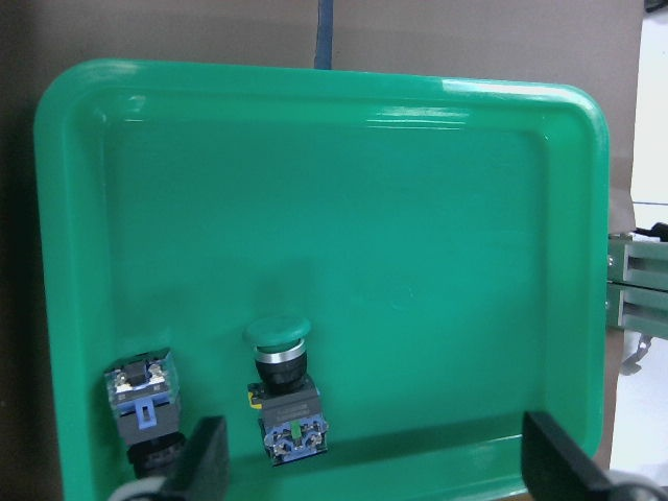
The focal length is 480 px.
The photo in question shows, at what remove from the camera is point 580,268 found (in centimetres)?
31.5

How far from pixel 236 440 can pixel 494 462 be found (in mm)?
167

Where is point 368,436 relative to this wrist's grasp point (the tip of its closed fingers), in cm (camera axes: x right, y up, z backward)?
(0.7, -6.1, -14.8)

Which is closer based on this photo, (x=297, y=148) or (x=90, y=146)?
(x=90, y=146)

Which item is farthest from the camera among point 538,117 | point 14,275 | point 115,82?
point 538,117

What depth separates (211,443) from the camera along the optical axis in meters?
0.13

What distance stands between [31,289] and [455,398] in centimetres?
26.1

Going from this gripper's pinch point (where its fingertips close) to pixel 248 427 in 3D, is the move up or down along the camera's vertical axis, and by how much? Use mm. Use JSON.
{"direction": "down", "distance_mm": 49}

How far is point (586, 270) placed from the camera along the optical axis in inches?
12.32

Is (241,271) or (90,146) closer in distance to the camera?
(90,146)

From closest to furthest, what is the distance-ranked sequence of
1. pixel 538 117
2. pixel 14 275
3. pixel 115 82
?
pixel 115 82 → pixel 14 275 → pixel 538 117

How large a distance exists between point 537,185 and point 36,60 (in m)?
0.30

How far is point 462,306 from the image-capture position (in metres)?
0.32

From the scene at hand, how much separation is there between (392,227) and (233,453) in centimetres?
16.8

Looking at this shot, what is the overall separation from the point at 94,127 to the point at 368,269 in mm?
170

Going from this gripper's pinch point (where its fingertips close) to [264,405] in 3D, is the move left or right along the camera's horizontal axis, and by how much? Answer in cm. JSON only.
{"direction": "left", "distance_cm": 5.2}

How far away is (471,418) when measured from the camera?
0.32 m

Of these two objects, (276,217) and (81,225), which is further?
(276,217)

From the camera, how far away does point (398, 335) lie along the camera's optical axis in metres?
0.31

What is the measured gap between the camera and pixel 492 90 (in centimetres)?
28.1

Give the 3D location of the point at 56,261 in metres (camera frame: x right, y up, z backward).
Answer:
(-0.137, -0.007, -0.233)

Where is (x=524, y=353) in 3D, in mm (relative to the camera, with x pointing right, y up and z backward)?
(127, -73, -333)

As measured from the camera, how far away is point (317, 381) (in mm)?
297

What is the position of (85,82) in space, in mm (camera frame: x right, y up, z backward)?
(-120, 77, -225)

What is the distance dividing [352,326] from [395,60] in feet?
0.54

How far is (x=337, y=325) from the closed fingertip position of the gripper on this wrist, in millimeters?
138

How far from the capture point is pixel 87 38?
0.25 m
